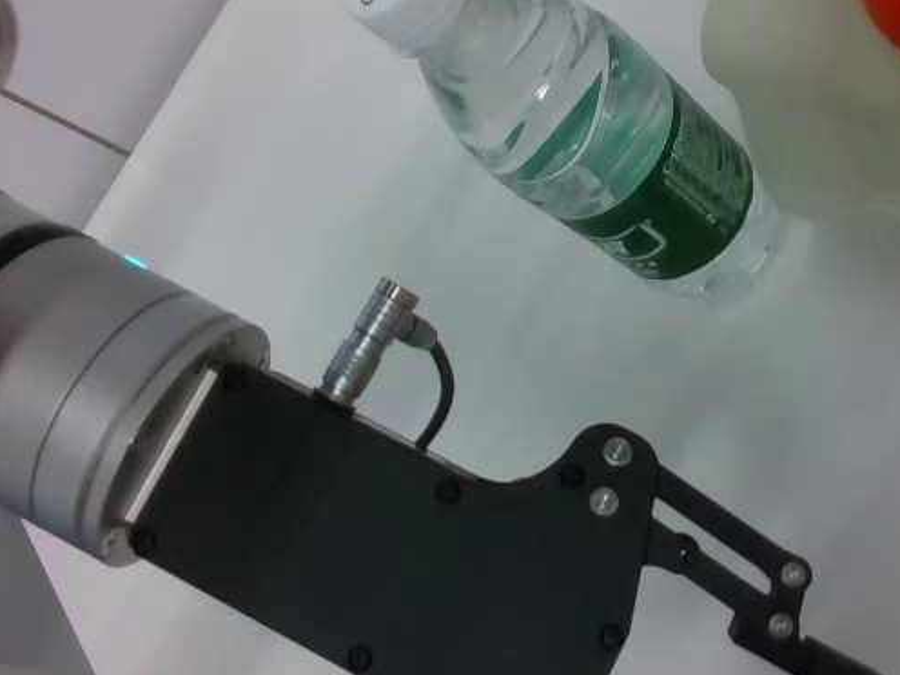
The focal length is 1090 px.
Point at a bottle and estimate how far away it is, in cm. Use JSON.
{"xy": [568, 115], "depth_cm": 31.4}
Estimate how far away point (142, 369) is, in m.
0.21
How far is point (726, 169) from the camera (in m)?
0.36
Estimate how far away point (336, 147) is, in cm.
58.6
